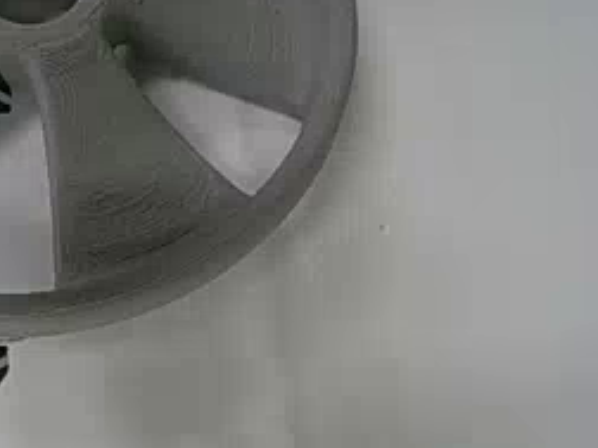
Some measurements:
- How far back from the lens is pixel <584, 190> (m)? Tell me briefly.
- 0.306 metres.
- Please tell me the depth of pixel <269, 297> as seen from the camera. Answer in m. Tell me briefly.
- 0.245 metres or so.
- Is pixel <10, 69> less than 0.09 metres from the camera? Reply YES or NO.
- NO
- Is the camera closer to pixel <390, 359> than to pixel <592, 164>? Reply YES or NO.
- YES
- how far is pixel <10, 69> from pixel <117, 221> in real life
Answer in m. Tell me briefly.
- approx 0.079 metres
- Which would the camera see as farther away: pixel <554, 404> or pixel <117, 221>? Answer in a sentence.
- Pixel <554, 404> is more distant.
